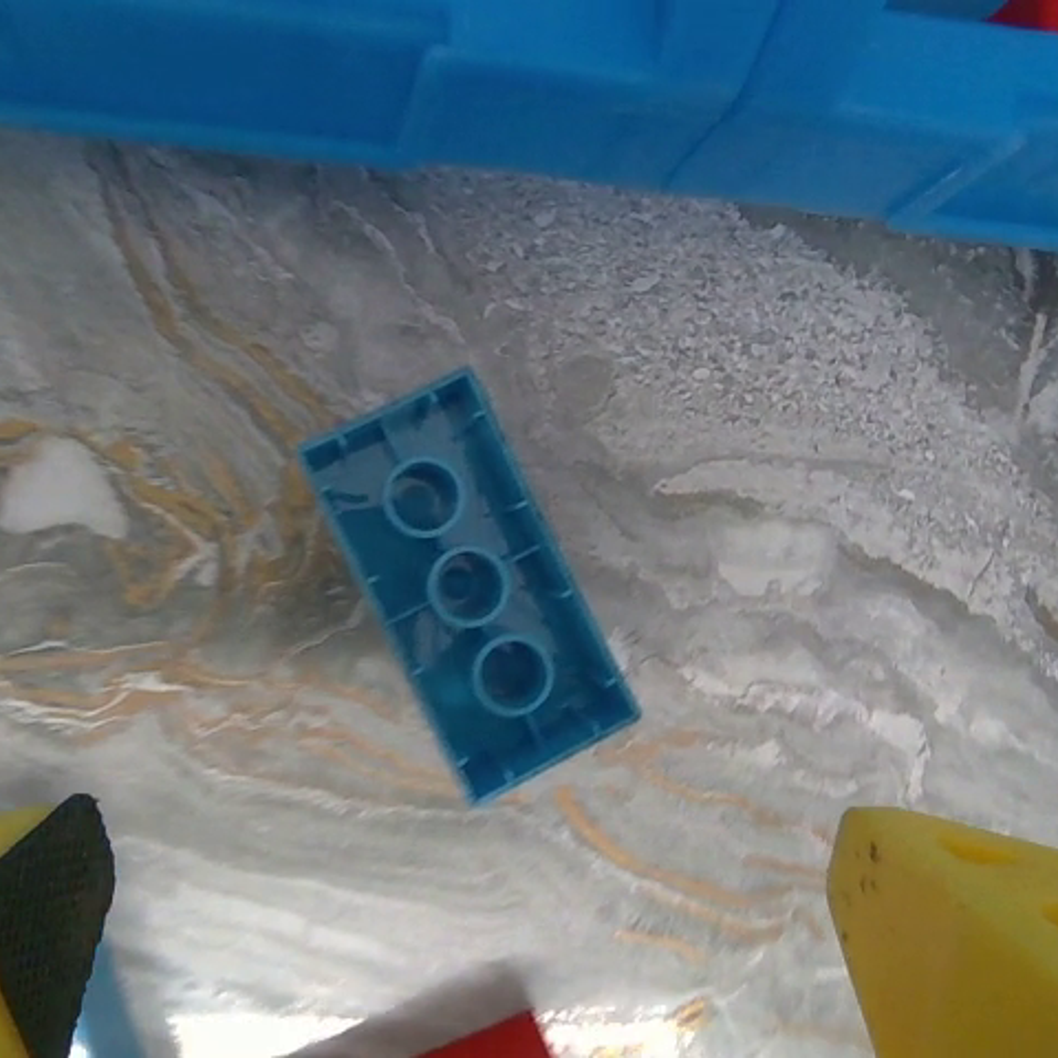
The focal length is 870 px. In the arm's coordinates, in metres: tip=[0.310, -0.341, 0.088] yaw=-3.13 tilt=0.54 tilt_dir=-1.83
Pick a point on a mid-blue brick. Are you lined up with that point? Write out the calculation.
Mid-blue brick: pixel (455, 560)
Going straight down, the gripper lands at: (404, 747)
Error right in the image ≈ 0.005 m
Error up in the image ≈ 0.034 m
Image right, in the arm's axes = (cos(yaw), sin(yaw)) = (cos(-3.13), sin(-3.13)) = (-1.000, -0.012)
Image up, in the arm's axes = (-sin(yaw), cos(yaw)) = (0.012, -1.000)
Move = error right * image right + error up * image up = 0.005 * (-1.000, -0.012) + 0.034 * (0.012, -1.000) = (-0.005, -0.034) m
New position = tip + move = (0.310, -0.341) + (-0.005, -0.034) = (0.305, -0.375) m
Distance to move = sqrt((-0.005)^2 + (-0.034)^2) = 0.034 m
Lined up (within 0.02 m)? 0.034 >= 0.02, so no
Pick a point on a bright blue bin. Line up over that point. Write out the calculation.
Bright blue bin: pixel (940, 126)
Going straight down, the gripper lands at: (404, 747)
Error right in the image ≈ 0.067 m
Error up in the image ≈ 0.091 m
Image right, in the arm's axes = (cos(yaw), sin(yaw)) = (cos(-3.13), sin(-3.13)) = (-1.000, -0.012)
Image up, in the arm's axes = (-sin(yaw), cos(yaw)) = (0.012, -1.000)
Move = error right * image right + error up * image up = 0.067 * (-1.000, -0.012) + 0.091 * (0.012, -1.000) = (-0.066, -0.092) m
New position = tip + move = (0.310, -0.341) + (-0.066, -0.092) = (0.244, -0.433) m
Distance to move = sqrt((-0.066)^2 + (-0.092)^2) = 0.113 m
Lined up to begin with (within 0.02 m)? 0.113 >= 0.02, so no
